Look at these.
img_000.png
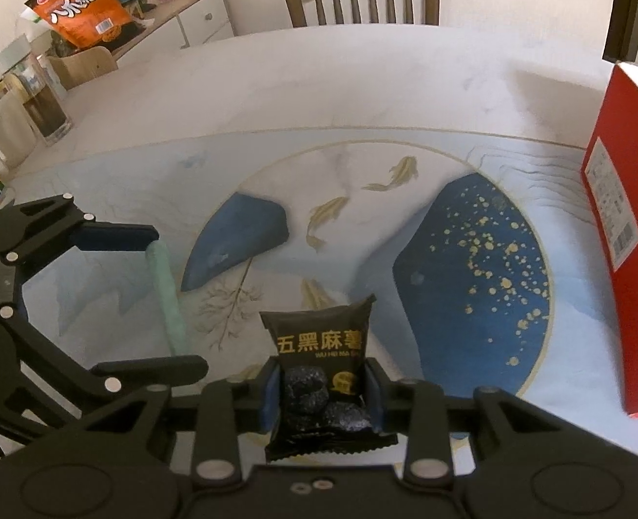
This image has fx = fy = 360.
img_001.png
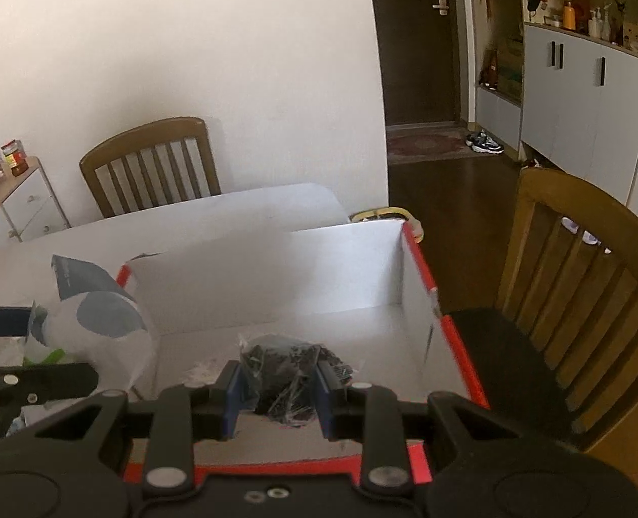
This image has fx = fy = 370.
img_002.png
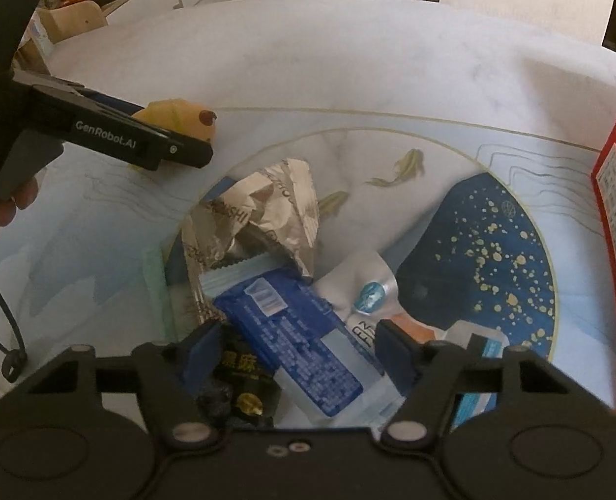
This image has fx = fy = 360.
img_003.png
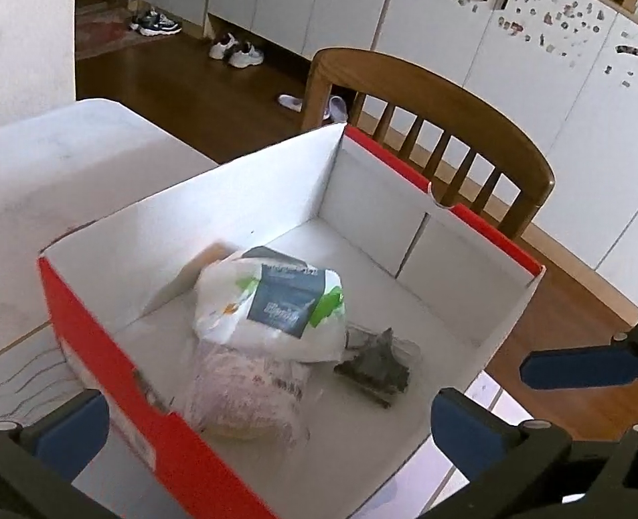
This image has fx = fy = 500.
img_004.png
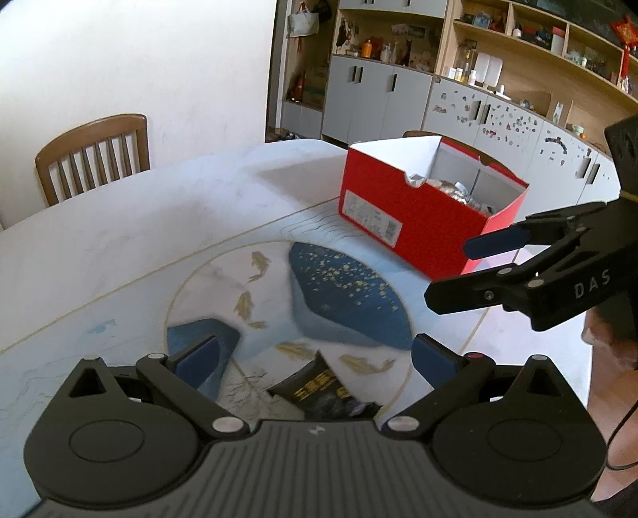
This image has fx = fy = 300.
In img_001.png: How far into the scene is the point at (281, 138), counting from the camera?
That's 1.265 metres.
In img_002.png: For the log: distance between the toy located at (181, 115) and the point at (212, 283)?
About 0.151 metres apart.
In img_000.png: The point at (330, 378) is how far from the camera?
Its depth is about 0.129 metres.
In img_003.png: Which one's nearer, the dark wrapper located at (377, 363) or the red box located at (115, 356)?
It's the red box.
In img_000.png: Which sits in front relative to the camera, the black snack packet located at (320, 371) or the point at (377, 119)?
It looks like the black snack packet located at (320, 371) is nearer.
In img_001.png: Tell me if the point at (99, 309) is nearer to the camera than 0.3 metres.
yes
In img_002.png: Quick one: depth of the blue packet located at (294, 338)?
0.150 metres from the camera.
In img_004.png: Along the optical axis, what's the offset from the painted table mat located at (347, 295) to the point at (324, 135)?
It's 2.336 metres farther away.
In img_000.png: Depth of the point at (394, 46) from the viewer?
It's 0.413 metres away.
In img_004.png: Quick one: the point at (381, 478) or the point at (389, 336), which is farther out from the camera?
The point at (389, 336), it's more distant.
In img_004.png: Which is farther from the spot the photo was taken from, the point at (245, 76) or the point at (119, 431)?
The more distant is the point at (245, 76).
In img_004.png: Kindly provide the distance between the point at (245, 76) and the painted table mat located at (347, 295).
Just about 1.228 metres.
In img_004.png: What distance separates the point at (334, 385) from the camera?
Close to 0.206 metres.
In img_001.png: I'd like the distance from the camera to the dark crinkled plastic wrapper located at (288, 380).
0.132 metres or so.
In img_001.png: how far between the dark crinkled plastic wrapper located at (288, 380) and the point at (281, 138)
That's roughly 1.231 metres.
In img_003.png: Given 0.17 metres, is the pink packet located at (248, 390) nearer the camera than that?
no
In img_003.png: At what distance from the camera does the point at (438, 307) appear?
It's 0.442 metres away.
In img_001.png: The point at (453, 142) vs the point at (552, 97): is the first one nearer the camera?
no
